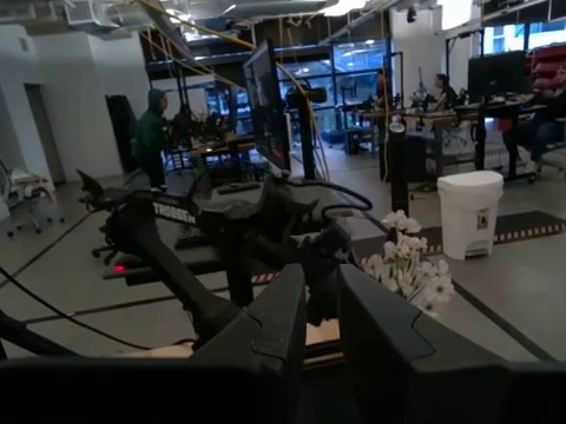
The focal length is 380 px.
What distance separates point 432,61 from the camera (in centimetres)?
582.9

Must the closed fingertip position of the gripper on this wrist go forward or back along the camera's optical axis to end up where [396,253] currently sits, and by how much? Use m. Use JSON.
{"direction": "forward", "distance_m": 0.428}

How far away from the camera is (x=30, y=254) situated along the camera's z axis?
408.5cm

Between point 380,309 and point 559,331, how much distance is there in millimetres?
2494

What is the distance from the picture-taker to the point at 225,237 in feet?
1.909

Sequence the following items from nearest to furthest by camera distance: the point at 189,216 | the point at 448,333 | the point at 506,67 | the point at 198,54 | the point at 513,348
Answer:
the point at 448,333, the point at 189,216, the point at 513,348, the point at 506,67, the point at 198,54

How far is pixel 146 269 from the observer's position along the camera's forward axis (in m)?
1.123

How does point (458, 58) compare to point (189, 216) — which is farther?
point (458, 58)

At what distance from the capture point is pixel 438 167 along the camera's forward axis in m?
4.961

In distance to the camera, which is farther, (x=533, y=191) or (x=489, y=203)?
(x=533, y=191)

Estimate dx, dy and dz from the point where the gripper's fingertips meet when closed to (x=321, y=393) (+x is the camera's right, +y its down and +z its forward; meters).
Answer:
(0.056, 0.301, 0.557)

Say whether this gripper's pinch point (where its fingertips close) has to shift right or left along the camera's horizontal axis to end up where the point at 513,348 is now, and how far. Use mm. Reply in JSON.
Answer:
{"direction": "right", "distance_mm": 1173}

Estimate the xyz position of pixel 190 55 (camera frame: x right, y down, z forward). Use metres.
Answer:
(-1.344, -2.267, 5.529)

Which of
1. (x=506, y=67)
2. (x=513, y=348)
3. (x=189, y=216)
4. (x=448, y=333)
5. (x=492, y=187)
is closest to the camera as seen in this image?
(x=448, y=333)

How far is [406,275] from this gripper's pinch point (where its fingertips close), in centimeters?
46.0

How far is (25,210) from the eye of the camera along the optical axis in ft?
17.478

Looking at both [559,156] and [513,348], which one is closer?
[513,348]

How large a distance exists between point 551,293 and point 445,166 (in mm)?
3005

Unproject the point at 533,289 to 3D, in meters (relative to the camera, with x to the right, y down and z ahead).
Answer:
(1.605, 0.495, 2.410)

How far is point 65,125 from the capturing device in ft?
19.590

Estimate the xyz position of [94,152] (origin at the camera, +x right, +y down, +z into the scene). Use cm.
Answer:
(-299.2, -94.7, 605.8)

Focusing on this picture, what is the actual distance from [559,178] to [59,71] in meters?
7.061

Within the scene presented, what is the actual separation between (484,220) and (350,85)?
3807mm

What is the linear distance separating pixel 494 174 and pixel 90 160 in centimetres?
571.7

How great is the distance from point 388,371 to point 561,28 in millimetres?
6806

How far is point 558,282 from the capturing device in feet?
8.038

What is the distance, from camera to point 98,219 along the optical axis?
5.084m
